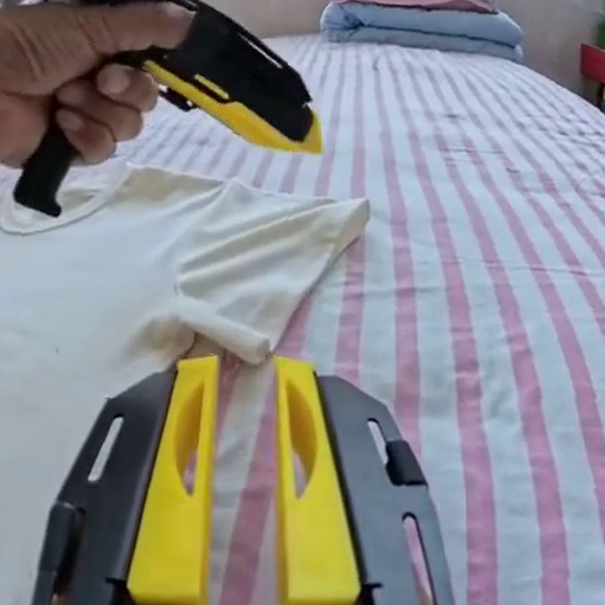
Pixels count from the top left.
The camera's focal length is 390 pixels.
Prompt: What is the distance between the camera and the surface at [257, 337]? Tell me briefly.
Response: The surface at [257, 337] has a depth from the camera of 280 mm.

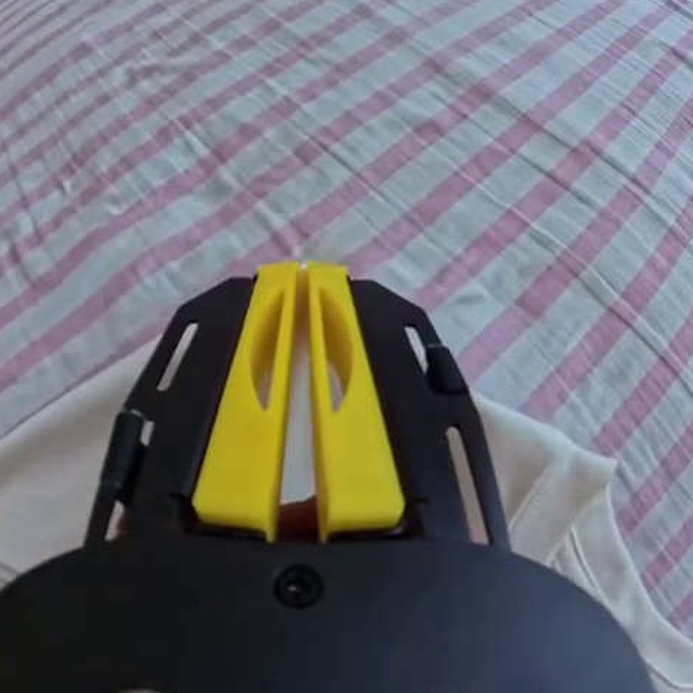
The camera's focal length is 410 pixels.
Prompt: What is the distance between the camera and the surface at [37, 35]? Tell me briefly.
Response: The surface at [37, 35] has a depth from the camera of 282 mm.

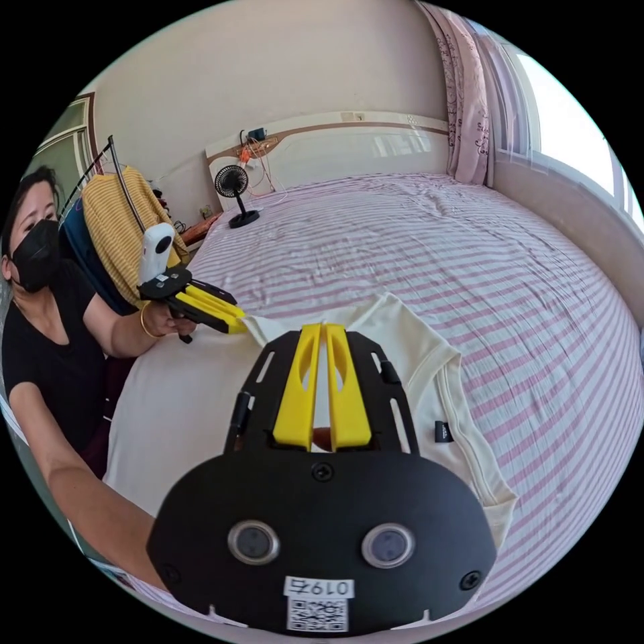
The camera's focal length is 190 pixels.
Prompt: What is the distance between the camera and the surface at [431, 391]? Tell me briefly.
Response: The surface at [431, 391] has a depth from the camera of 236 mm.

